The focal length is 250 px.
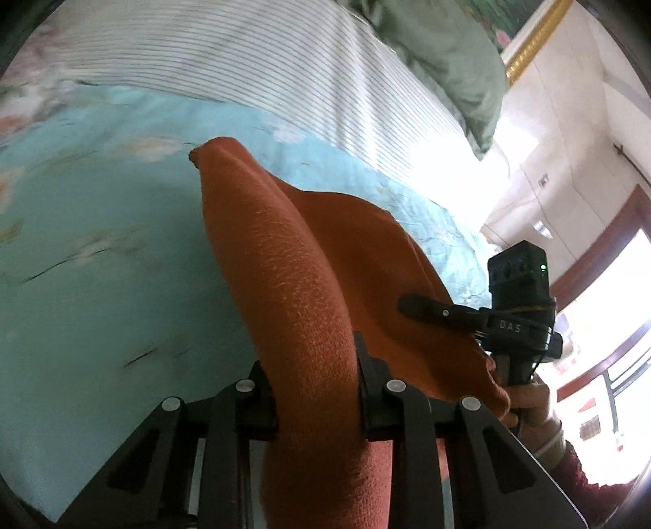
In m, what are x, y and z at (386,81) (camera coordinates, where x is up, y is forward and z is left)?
(0.384, 0.382, -0.130)

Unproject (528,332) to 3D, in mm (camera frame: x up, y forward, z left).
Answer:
(-45, 141, -159)

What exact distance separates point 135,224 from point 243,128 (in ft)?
0.828

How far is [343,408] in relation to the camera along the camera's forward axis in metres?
0.078

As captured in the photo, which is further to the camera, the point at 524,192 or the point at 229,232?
the point at 524,192

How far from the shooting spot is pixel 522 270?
0.616ft

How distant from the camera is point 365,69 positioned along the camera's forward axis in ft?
1.159

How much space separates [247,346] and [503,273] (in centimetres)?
26.5

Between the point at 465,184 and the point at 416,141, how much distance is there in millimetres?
280

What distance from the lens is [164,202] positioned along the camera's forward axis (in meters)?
0.220

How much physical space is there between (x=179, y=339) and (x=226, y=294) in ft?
0.196

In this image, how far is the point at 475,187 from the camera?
69.9 cm

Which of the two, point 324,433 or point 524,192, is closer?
point 324,433

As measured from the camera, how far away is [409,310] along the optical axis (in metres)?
0.207

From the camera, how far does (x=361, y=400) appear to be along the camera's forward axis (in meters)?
0.081

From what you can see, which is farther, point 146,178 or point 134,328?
point 146,178

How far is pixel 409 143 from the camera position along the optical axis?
0.513 meters

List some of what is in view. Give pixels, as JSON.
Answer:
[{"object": "blue floral bedspread", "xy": [102, 252]}]
